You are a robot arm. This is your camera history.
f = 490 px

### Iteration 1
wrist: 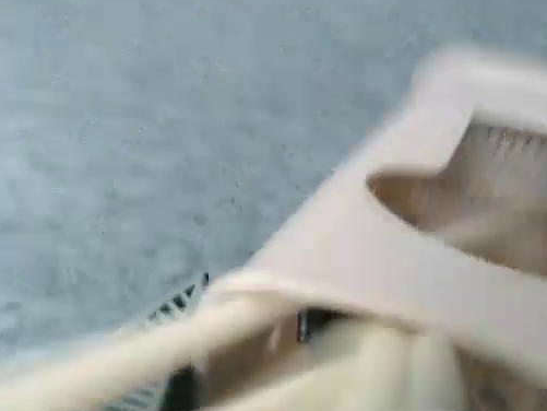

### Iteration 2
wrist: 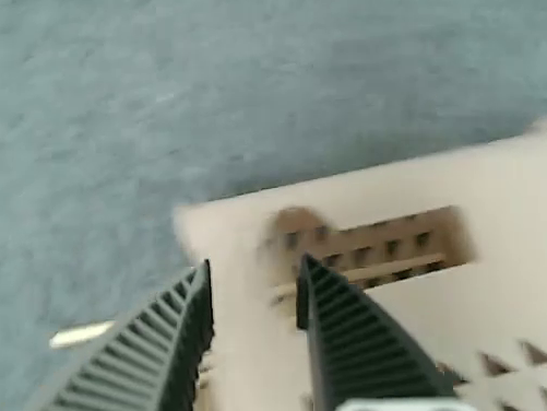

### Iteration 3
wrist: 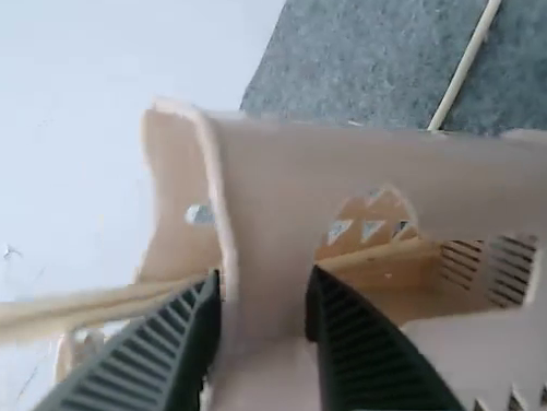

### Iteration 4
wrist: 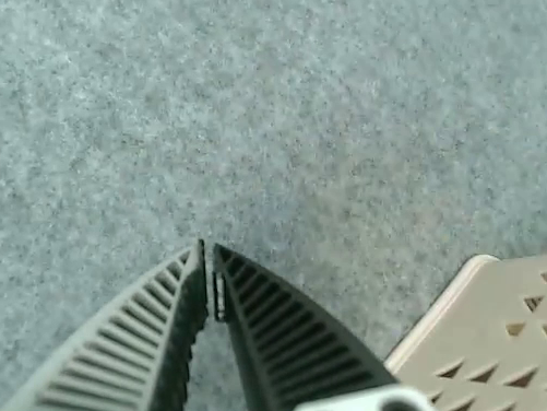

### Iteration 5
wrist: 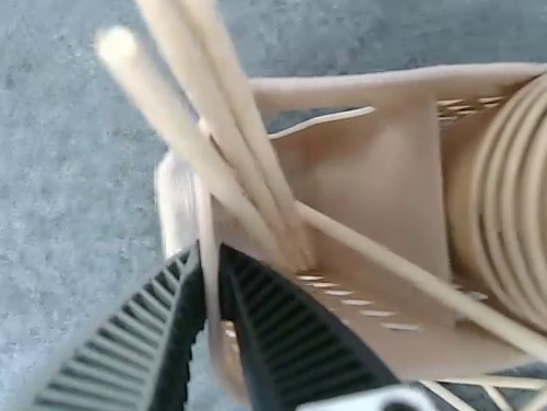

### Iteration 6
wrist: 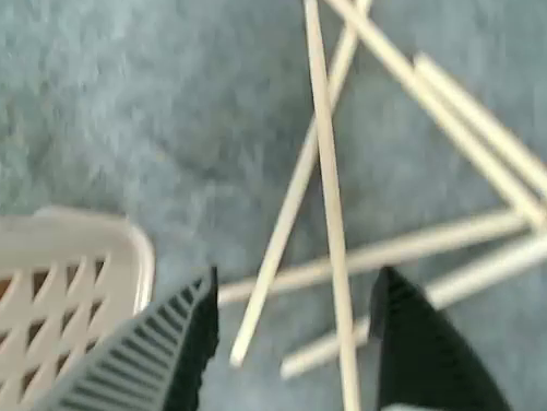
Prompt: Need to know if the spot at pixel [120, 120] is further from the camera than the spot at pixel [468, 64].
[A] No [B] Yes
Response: B

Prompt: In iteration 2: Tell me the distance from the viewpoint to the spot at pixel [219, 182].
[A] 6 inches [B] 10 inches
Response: B

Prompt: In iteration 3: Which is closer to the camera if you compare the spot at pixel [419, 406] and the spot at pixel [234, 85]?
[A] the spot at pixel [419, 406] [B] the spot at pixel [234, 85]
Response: A

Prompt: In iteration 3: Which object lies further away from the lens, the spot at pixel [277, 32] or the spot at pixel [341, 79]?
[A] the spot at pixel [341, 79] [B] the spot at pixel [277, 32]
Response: B

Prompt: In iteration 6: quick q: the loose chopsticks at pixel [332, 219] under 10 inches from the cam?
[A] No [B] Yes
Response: B

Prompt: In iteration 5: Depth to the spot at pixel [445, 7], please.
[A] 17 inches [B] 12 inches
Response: B

